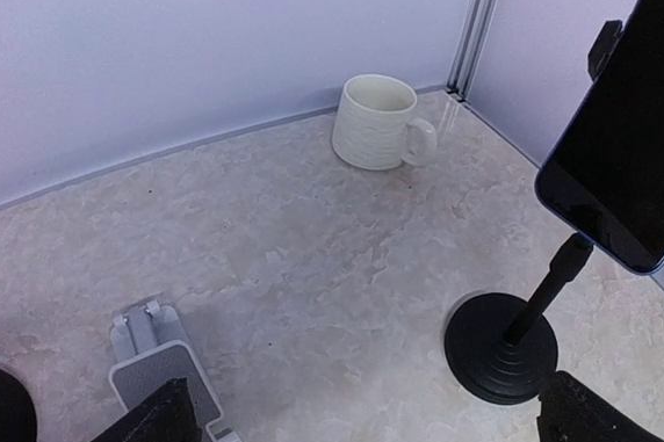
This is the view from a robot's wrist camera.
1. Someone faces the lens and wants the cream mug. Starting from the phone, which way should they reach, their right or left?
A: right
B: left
A: right
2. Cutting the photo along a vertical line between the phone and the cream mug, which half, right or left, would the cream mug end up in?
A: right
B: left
B: left
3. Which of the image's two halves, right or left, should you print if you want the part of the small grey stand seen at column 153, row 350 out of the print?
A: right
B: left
A: right
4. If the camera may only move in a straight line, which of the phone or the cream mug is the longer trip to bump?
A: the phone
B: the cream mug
B: the cream mug
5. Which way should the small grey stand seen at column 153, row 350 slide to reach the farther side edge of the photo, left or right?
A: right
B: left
A: right
